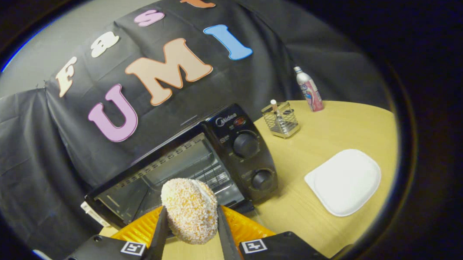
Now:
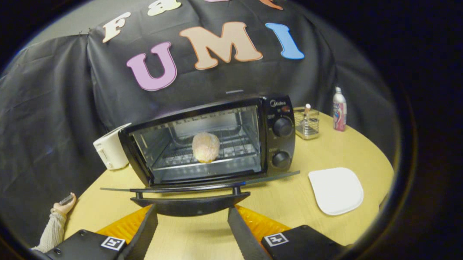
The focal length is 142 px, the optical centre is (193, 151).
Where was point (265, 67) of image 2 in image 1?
[220, 77]
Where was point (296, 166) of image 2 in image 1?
[287, 174]
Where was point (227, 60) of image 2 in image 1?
[179, 85]
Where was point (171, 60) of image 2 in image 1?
[127, 103]
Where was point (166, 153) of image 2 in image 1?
[146, 204]
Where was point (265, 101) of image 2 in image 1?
[210, 123]
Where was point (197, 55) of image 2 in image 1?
[150, 90]
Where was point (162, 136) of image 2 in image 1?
[136, 188]
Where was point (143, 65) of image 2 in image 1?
[104, 116]
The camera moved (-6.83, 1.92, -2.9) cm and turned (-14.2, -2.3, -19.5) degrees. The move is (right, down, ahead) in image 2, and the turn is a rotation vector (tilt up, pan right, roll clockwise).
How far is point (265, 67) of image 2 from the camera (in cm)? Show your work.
Match in image 1: (220, 77)
Lens distortion: too large to triangulate
Depth by eye ≈ 51.5 cm
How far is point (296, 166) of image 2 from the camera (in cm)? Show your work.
Match in image 1: (287, 174)
Lens distortion: too large to triangulate
Depth by eye ≈ 29.5 cm
